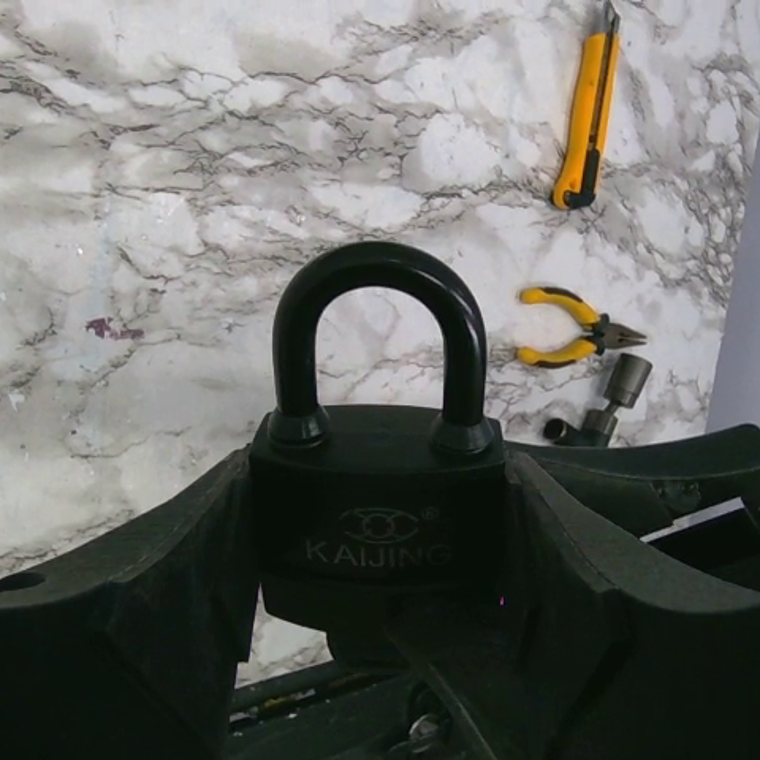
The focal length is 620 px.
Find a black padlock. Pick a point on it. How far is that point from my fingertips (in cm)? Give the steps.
Where the fingertips would meet: at (382, 466), depth ≈ 14.9 cm
Black padlock: at (379, 499), depth ≈ 12.2 cm
Ahead = object depth − fingertip depth = 12.2 − 14.9 = -2.7 cm
Right of the fingertips ≈ 0.1 cm
Down from the fingertips ≈ 0.3 cm
Distance = √(ahead² + right² + down²) = √((-2.7)² + 0.1² + 0.3²) = 2.7 cm
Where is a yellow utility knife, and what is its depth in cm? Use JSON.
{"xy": [592, 94], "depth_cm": 43.7}
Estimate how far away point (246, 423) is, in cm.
33.9
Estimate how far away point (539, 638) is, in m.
0.099
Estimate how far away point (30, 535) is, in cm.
28.4
